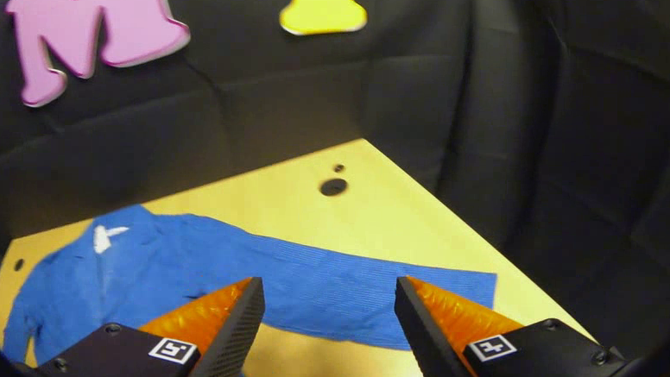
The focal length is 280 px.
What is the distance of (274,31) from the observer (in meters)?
0.381

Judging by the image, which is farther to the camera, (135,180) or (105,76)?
(135,180)

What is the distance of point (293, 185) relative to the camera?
0.485m

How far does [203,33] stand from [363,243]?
1.410 feet

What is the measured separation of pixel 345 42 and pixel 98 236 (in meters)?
0.626

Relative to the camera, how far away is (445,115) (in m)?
0.664

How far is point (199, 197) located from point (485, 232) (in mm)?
827

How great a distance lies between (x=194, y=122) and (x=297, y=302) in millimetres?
382

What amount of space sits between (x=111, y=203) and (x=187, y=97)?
0.338m

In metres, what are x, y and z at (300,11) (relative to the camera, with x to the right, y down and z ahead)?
(-0.053, -0.334, 0.372)

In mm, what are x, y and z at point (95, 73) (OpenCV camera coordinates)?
(-396, -207, 289)

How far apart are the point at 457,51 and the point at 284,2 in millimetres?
427

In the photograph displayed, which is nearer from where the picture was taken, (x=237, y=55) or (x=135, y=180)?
(x=237, y=55)

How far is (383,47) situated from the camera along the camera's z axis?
0.477 metres

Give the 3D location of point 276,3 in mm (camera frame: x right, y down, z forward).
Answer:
(-90, -340, 347)

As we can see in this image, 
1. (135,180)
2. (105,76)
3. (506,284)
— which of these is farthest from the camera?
(135,180)

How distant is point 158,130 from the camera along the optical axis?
418mm

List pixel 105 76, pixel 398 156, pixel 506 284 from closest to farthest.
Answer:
pixel 506 284, pixel 105 76, pixel 398 156

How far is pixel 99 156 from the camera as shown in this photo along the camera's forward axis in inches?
15.43

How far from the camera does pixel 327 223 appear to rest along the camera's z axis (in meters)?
0.385

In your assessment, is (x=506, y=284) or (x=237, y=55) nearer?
(x=506, y=284)

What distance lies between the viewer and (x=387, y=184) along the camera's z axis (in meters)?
0.452

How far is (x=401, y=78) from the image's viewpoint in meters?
0.539
